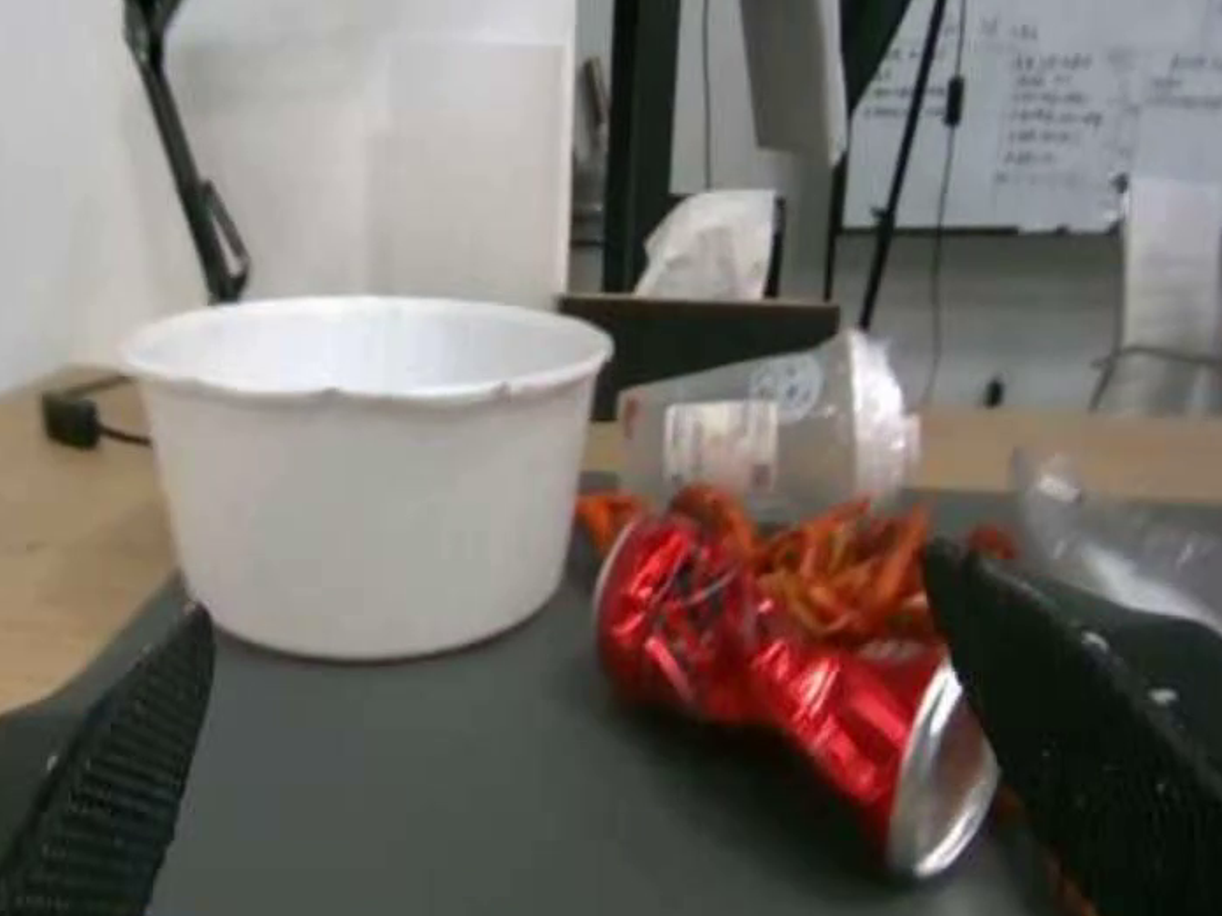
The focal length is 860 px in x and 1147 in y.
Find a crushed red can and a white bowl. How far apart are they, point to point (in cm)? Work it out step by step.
Crushed red can: pixel (790, 704), depth ≈ 24.4 cm
White bowl: pixel (366, 473), depth ≈ 31.8 cm
Offset across the image ≈ 14.2 cm
Depth offset = 31.8 − 24.4 = 7.4 cm
Straight-line distance = √(offset across the image² + depth offset²) = √(14.2² + 7.4²) = 16.0 cm
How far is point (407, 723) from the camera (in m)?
0.314
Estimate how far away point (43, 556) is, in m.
0.447
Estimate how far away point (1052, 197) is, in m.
2.377
